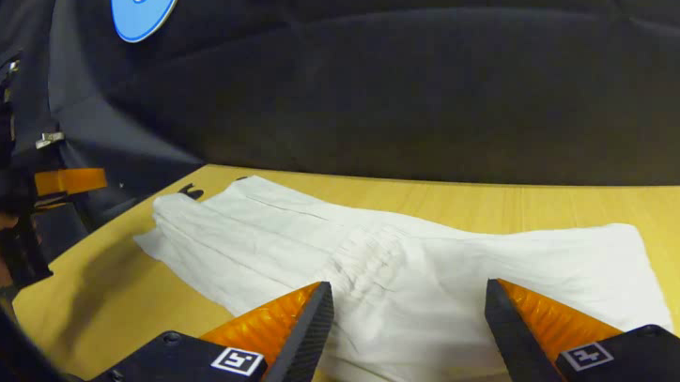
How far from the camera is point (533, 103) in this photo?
0.782 feet

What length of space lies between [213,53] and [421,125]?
32.2cm

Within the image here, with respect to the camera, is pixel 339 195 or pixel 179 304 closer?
pixel 179 304

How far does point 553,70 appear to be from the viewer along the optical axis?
20.3 centimetres

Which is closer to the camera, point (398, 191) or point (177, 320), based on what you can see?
point (177, 320)

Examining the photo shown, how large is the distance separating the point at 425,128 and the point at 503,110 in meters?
0.092

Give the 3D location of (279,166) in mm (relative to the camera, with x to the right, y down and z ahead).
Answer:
(-106, -46, 516)

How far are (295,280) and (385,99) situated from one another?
24.0cm

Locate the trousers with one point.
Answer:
(406, 281)

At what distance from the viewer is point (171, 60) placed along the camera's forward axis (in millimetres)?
425

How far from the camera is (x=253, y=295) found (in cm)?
29.2

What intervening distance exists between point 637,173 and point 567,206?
10.4 cm

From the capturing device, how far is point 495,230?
0.928ft

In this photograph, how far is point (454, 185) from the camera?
0.368m

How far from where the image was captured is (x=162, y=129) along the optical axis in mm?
614

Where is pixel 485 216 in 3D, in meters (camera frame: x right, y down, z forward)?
(0.159, 0.036, 0.305)

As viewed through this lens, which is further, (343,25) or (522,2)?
(343,25)

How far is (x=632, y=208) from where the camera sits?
218 mm
